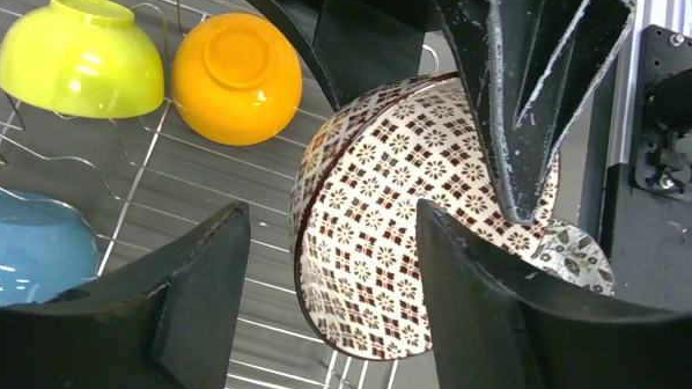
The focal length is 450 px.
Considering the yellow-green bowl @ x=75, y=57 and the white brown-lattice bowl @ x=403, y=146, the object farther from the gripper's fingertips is the yellow-green bowl.
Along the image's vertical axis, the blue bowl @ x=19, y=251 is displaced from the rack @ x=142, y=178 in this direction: down.
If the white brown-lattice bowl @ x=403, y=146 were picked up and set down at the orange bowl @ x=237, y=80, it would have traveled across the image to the left.
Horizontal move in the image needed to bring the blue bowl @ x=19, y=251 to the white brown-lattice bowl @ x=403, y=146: right.
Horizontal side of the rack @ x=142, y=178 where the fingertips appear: right
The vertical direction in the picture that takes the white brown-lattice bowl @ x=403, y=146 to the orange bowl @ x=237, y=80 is up.
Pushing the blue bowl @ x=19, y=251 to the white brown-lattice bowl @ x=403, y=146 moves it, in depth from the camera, closer
